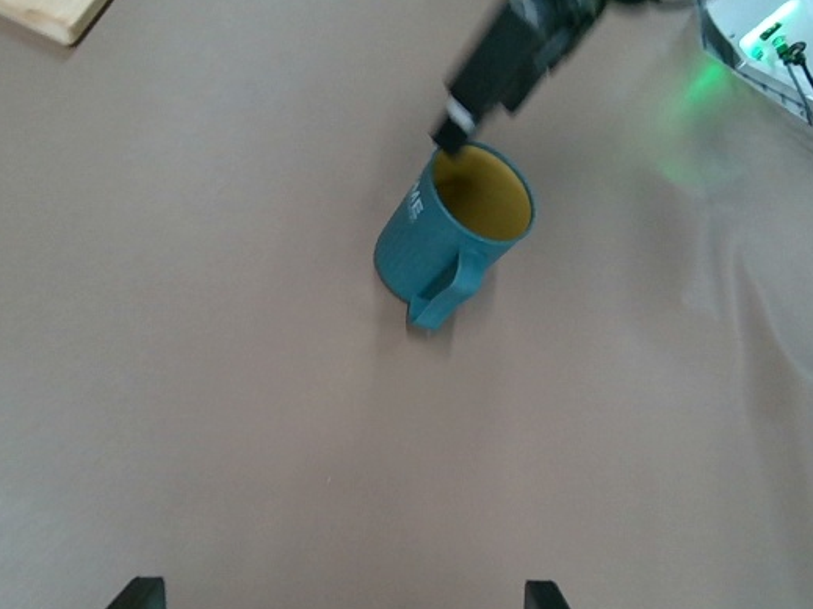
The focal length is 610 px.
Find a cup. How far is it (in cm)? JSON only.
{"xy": [448, 229], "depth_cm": 37.0}
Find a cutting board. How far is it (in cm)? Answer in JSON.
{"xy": [58, 8], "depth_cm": 40.8}
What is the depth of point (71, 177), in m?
0.380
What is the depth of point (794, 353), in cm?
63.6
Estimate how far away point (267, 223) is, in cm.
42.6
